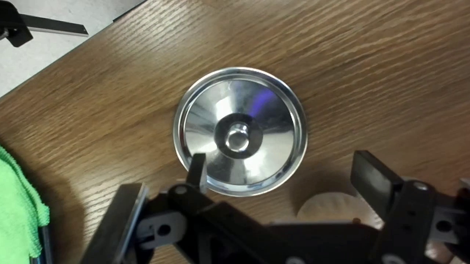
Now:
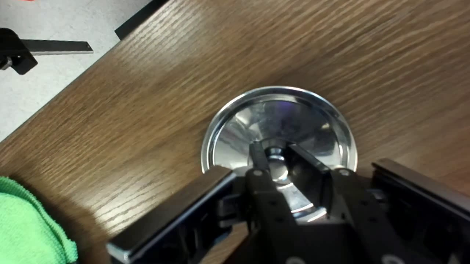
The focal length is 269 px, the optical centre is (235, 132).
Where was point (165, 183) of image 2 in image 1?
[139, 159]
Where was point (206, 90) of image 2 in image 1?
[185, 76]
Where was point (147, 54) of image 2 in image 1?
[135, 38]
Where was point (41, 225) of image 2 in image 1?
[18, 187]
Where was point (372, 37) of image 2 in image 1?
[331, 45]
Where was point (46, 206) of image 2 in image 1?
[25, 170]
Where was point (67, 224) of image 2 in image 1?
[43, 190]
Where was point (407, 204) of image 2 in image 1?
on the gripper
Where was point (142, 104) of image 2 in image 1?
[126, 83]
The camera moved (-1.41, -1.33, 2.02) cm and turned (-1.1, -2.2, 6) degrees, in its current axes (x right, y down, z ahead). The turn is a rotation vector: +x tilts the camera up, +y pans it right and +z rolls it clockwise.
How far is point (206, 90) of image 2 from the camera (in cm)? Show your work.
Same point in image 1: (185, 76)
Lens distortion: small
Corrected for the turn = (185, 76) rotated by (1.1, 2.2, -6) degrees = (190, 76)
Shift in x = 190 - 206 = -16 px
Pixels from centre = 190 - 235 = -45 px
Depth = (focal length * move right - pixels from centre * move ahead) / shift = (269 * (-1.41) - (-45) * 2.02) / (-16) = (-379.29 - (-90.9)) / (-16) = -288.39 / (-16) = 18.0 cm
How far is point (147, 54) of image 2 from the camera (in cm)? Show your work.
Same point in image 1: (135, 38)
Lens distortion: small
Corrected for the turn = (135, 38) rotated by (1.1, 2.2, -6) degrees = (137, 44)
Shift in x = 137 - 147 = -10 px
Pixels from centre = 137 - 235 = -98 px
Depth = (focal length * move right - pixels from centre * move ahead) / shift = (269 * (-1.41) - (-98) * 2.02) / (-10) = (-379.29 - (-197.96)) / (-10) = -181.33 / (-10) = 18.1 cm
